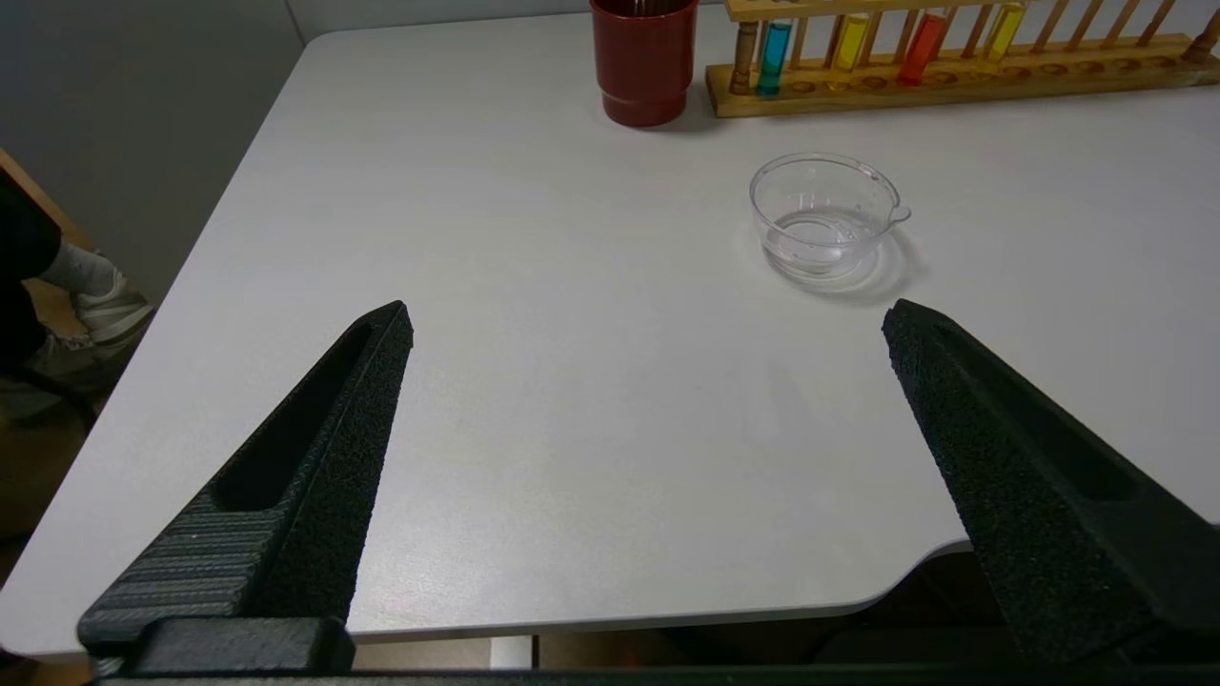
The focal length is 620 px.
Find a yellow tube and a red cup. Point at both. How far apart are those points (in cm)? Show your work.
Yellow tube: pixel (853, 50), depth ≈ 48.3 cm
Red cup: pixel (641, 44), depth ≈ 44.1 cm
Offset in the image plane ≈ 17.1 cm
Depth offset = 48.3 - 44.1 = 4.2 cm
Straight-line distance = √(offset in the image plane² + depth offset²) = √(17.1² + 4.2²) = 17.6 cm
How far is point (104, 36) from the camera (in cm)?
65.3
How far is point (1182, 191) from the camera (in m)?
0.41
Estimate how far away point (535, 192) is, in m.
0.45
